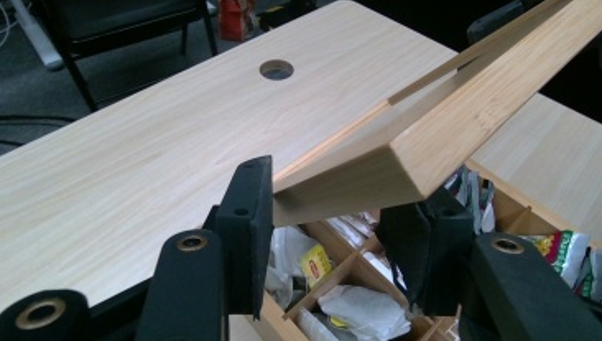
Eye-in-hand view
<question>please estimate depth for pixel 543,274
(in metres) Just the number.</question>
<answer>0.062</answer>
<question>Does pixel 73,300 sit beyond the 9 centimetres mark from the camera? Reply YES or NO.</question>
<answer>NO</answer>
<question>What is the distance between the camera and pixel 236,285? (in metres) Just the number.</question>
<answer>0.077</answer>
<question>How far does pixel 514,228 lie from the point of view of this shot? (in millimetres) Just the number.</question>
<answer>293</answer>
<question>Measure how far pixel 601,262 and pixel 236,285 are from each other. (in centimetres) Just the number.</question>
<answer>30.1</answer>
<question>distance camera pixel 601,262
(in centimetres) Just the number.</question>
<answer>26.1</answer>
